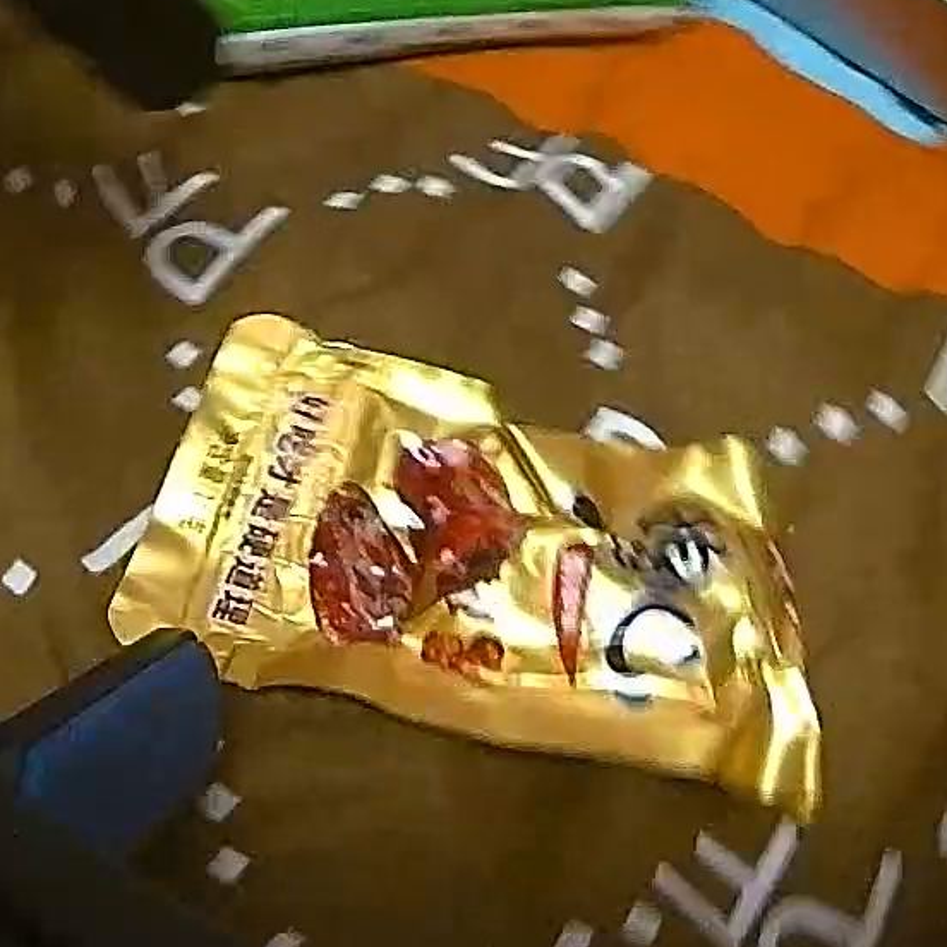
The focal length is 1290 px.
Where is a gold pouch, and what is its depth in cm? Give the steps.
Pixel: (355, 530)
Opposite edges: (167, 477), (799, 647)
Apparent size = √((799 − 167)² + (647 − 477)²) = 654 px
Actual size ≈ 9.9 cm
Depth = focal length × actual size ÷ apparent size = 1290 × 9.9 ÷ 654 = 19.5 cm
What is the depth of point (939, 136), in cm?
30.5
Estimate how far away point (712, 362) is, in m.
0.23
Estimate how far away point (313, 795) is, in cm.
15.6
